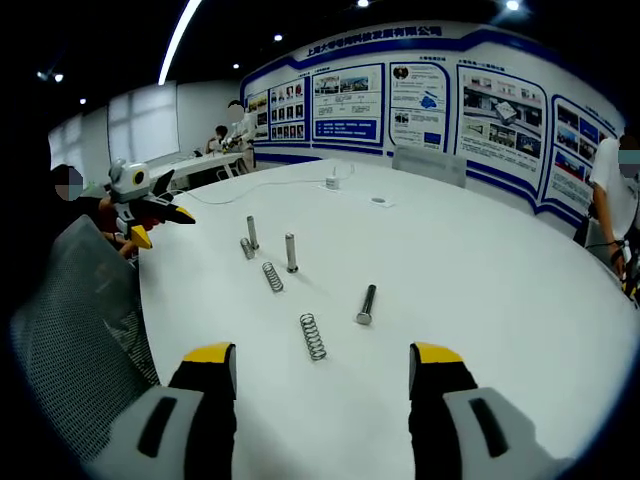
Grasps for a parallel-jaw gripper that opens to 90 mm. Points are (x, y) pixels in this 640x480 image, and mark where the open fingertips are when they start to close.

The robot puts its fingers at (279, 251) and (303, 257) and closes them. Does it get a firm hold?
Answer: Yes

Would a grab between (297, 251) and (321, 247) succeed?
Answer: No

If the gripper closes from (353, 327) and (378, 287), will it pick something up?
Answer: Yes

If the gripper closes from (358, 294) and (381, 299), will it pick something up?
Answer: Yes

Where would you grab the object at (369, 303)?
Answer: [[354, 303], [380, 307]]

